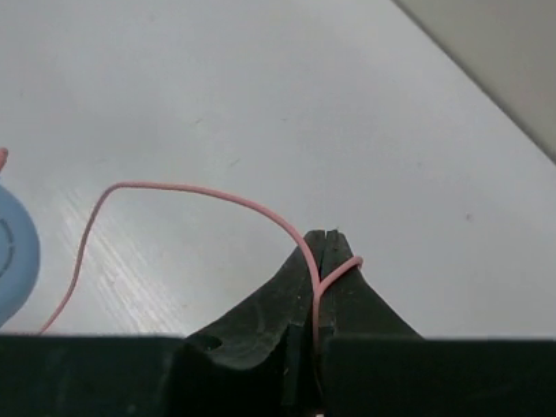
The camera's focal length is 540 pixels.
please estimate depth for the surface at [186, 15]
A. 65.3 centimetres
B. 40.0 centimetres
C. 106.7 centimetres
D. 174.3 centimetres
A.
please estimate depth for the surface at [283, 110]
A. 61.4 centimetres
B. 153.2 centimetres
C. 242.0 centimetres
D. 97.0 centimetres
A.
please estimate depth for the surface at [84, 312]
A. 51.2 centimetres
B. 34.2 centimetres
A.
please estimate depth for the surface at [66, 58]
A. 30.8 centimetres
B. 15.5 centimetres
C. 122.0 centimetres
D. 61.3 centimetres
D.
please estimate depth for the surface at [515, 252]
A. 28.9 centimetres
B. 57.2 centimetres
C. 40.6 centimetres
B.
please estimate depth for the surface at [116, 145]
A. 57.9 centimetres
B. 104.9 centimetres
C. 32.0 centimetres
A.
